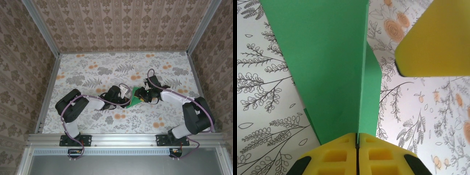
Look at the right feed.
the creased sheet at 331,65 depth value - 0.12 meters
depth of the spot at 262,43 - 0.11 meters
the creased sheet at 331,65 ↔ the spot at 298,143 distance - 0.06 meters
